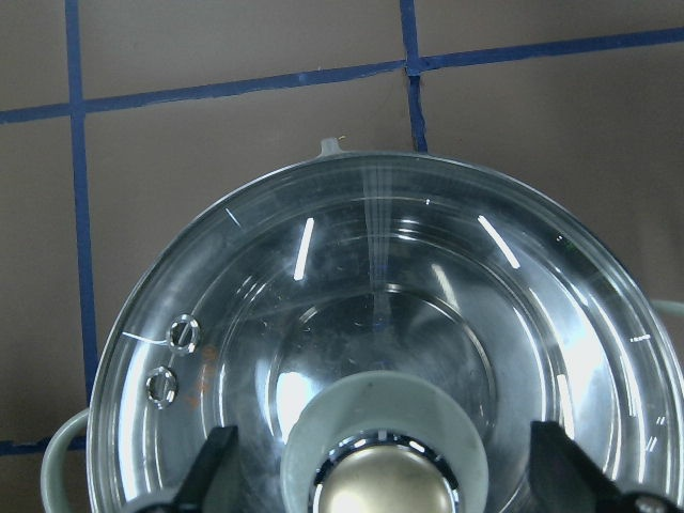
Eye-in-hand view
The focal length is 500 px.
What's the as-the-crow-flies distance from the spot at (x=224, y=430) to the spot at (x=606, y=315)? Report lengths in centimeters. 15.9 centimeters
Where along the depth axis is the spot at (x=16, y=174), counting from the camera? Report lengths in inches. 14.2 inches
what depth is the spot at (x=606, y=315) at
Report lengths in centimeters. 20.7 centimeters
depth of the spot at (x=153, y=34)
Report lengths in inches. 14.2 inches
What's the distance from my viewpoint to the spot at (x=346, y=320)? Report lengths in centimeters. 29.5 centimeters
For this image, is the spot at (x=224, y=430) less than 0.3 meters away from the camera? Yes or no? Yes
